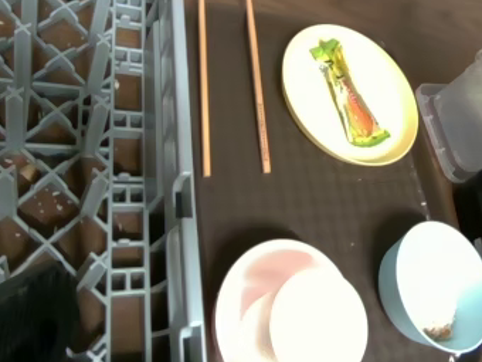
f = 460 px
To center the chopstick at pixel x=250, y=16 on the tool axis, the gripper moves 4.2 cm to the left and 4.7 cm down.
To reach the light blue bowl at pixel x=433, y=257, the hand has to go right.
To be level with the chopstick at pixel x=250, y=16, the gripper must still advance 44.3 cm.
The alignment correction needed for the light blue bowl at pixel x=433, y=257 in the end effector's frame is 15.2 cm to the right and 26.5 cm down.
